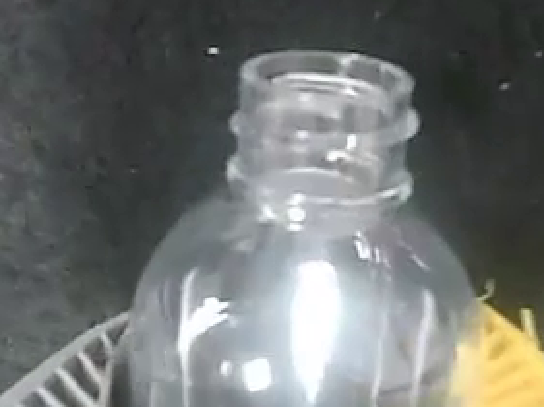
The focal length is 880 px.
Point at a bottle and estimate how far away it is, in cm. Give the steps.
Position in the image: (304, 314)
Endpoints: (130, 372), (457, 372)
Size in the image = 457 - 130 = 327 px
Physical size ≈ 4.0 cm
Distance = focal length × physical size / size in the image = 880 × 4.0 / 327 = 10.8 cm
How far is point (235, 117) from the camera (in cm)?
11.2
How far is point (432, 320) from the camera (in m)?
0.105
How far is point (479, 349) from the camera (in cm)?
11.3
